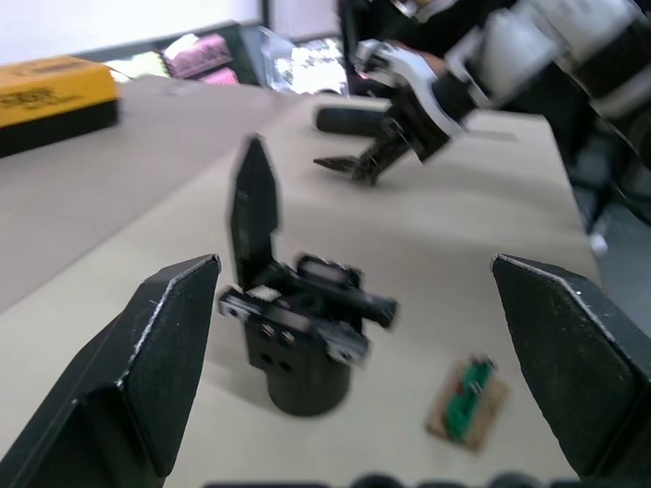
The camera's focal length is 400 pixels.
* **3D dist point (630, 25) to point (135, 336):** 37 cm
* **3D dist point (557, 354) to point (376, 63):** 34 cm
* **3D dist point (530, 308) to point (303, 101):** 66 cm
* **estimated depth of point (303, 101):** 69 cm
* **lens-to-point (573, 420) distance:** 7 cm
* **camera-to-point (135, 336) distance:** 6 cm
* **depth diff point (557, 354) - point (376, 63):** -29 cm
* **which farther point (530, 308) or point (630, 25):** point (630, 25)
